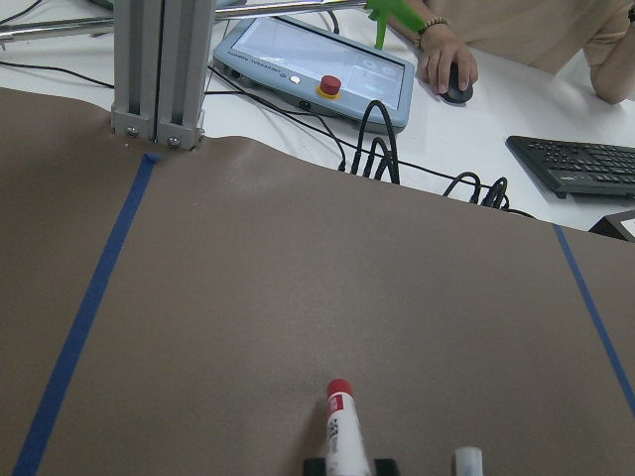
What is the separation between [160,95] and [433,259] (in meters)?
0.255

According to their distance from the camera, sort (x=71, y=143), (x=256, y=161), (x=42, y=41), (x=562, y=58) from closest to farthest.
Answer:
1. (x=71, y=143)
2. (x=256, y=161)
3. (x=42, y=41)
4. (x=562, y=58)

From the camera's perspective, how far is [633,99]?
114.4 centimetres

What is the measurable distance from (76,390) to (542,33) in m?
1.129

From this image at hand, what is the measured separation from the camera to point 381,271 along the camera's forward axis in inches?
14.45

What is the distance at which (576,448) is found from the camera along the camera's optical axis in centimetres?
31.3

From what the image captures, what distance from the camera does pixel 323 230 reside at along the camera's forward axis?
0.378 m

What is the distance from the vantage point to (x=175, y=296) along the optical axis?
298mm

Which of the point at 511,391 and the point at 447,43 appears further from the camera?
the point at 447,43

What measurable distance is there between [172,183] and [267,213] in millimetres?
77

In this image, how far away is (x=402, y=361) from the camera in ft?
1.040

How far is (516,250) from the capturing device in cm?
43.6

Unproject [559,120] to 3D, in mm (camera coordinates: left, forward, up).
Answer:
(-486, 924, 240)

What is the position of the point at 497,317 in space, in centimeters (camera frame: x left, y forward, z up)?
(-14.5, 37.1, -6.3)

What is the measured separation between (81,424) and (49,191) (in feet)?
0.555

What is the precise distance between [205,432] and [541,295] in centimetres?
30.6

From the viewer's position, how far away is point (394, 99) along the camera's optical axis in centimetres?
71.3

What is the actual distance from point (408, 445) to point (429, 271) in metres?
0.148

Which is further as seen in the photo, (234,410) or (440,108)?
(440,108)

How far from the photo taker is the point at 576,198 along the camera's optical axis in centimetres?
74.2

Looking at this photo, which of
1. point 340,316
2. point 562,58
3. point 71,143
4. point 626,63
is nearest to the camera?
point 340,316

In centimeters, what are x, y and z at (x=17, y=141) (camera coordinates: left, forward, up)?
(22.4, 34.3, 7.4)

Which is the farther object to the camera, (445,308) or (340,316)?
(445,308)
